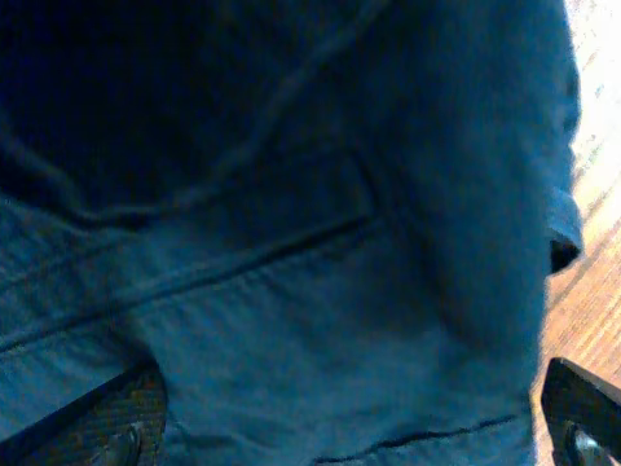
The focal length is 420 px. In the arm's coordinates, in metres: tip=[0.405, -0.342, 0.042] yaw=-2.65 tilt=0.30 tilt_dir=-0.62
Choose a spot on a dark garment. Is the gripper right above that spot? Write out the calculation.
Dark garment: at (259, 206)
Spot straight below the gripper: (361, 352)
Error right in the image ~ -0.028 m
Error up in the image ~ 0.037 m
Image right, in the arm's axes = (cos(yaw), sin(yaw)) = (cos(-2.65), sin(-2.65)) = (-0.882, -0.472)
Image up, in the arm's axes = (-sin(yaw), cos(yaw)) = (0.472, -0.882)
Move = error right * image right + error up * image up = -0.028 * (-0.882, -0.472) + 0.037 * (0.472, -0.882) = (0.042, -0.019) m
Target = tip + move = (0.405, -0.342) + (0.042, -0.019) = (0.447, -0.361) m
Distance to move = sqrt(0.042**2 + (-0.019)**2) = 0.046 m
Lined up (within 0.02 m)? 0.046 >= 0.02, so no
